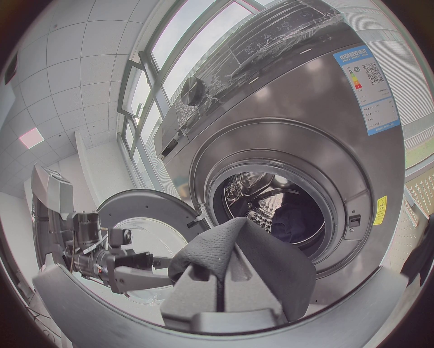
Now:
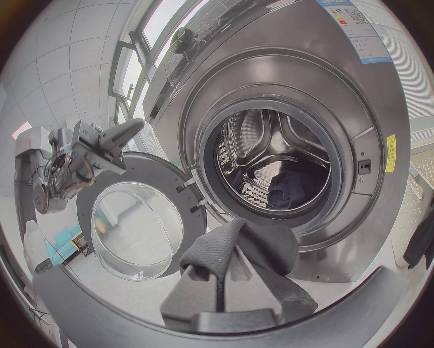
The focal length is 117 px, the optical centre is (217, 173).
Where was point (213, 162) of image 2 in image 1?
[221, 201]
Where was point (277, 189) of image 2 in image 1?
[280, 223]
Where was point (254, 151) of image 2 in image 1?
[259, 183]
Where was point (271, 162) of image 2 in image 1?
[275, 193]
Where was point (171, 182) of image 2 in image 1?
[182, 219]
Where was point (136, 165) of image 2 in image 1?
[150, 204]
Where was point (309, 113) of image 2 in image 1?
[308, 180]
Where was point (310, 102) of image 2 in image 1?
[311, 170]
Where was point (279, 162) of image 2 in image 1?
[283, 194]
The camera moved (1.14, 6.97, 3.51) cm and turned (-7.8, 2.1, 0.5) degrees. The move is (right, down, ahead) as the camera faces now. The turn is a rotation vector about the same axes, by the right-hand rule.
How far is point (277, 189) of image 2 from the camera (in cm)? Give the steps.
In image 1: (280, 223)
Lens distortion: too large to triangulate
Depth ≈ 37.8 cm
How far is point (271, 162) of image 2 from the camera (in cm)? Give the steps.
In image 1: (275, 193)
Lens distortion: too large to triangulate
Depth ≈ 48.2 cm
